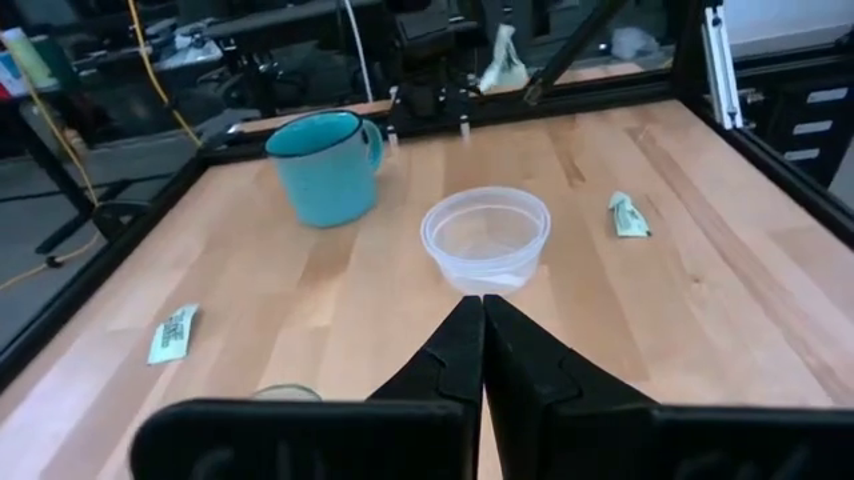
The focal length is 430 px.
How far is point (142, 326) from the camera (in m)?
0.409
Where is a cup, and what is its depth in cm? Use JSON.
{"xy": [334, 179], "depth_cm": 45.3}
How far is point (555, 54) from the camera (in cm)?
60.3
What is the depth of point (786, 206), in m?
0.392
